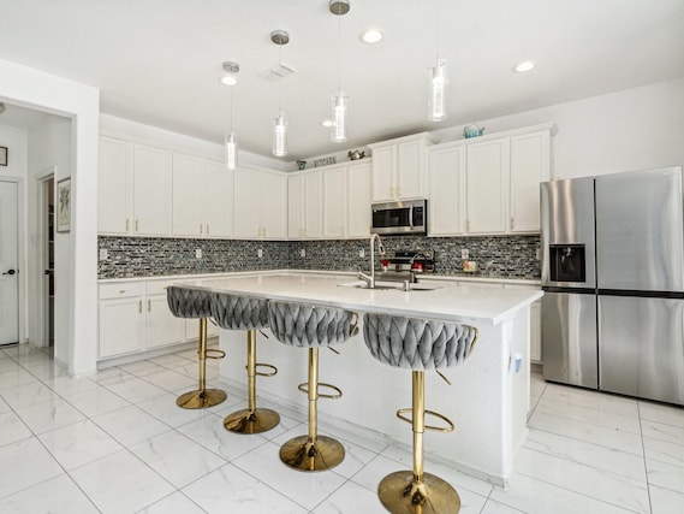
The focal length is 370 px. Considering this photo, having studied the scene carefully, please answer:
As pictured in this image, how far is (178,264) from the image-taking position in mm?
4446

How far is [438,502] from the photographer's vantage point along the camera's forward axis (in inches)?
65.1

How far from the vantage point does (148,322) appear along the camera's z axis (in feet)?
12.5

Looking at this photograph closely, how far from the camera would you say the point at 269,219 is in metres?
5.40

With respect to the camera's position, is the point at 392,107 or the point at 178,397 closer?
the point at 178,397

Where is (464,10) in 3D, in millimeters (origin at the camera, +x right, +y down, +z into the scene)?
(743, -1500, 2260)

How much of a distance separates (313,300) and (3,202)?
4593 mm

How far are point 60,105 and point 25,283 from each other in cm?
257

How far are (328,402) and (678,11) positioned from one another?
129 inches

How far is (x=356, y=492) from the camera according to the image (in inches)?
68.5

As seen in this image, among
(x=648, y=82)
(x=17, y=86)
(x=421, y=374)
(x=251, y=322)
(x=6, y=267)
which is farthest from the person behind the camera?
(x=6, y=267)

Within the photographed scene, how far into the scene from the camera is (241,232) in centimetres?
497

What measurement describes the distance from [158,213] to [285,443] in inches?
119

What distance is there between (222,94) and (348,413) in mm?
2983

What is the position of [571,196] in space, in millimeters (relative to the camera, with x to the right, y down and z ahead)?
(1922, -505, 3156)

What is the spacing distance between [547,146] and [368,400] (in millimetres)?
2965

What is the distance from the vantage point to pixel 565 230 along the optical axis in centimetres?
319

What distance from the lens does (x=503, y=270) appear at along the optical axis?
4052 millimetres

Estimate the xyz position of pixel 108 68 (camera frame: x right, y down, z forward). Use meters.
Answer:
(-1.90, -1.53, 2.89)

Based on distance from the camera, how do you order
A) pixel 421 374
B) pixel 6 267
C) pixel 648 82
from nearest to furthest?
pixel 421 374 → pixel 648 82 → pixel 6 267

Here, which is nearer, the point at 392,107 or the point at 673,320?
the point at 673,320

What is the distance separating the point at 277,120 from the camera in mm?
2439
